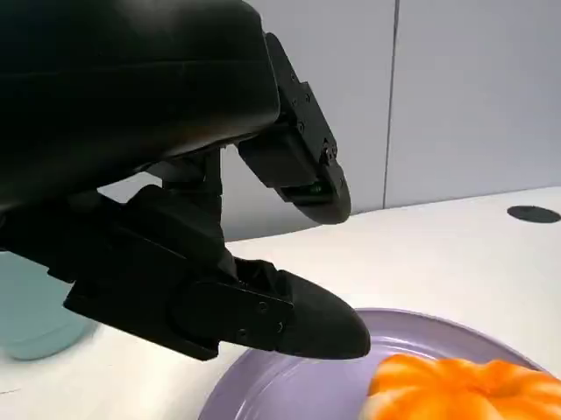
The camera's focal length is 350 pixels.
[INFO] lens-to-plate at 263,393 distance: 206 mm
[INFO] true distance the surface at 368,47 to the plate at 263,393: 335 mm
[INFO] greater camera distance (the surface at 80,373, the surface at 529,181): the surface at 529,181
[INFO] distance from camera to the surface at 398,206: 460 mm
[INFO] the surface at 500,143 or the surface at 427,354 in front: the surface at 427,354
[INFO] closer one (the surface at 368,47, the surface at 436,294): the surface at 436,294
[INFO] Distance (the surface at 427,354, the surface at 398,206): 275 mm
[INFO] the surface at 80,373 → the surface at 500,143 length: 501 mm
